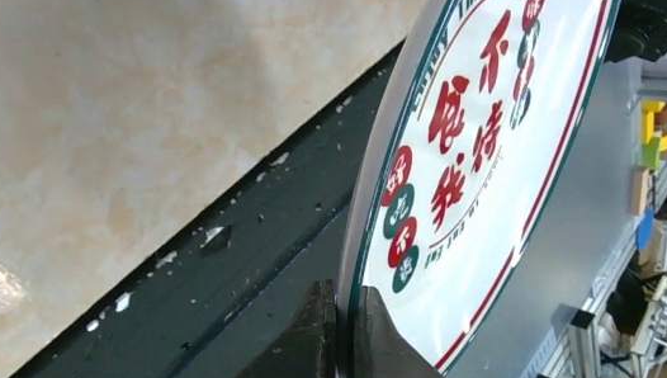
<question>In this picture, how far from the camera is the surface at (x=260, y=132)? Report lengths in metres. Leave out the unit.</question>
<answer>0.34</answer>
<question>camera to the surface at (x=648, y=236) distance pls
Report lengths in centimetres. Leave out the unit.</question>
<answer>97</answer>
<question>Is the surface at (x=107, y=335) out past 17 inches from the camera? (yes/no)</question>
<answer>No</answer>
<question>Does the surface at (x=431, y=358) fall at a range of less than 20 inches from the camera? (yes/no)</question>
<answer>Yes</answer>
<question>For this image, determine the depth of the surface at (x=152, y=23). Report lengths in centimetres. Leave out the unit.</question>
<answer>28</answer>
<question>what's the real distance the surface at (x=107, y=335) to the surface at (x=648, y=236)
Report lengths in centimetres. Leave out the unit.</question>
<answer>97</answer>
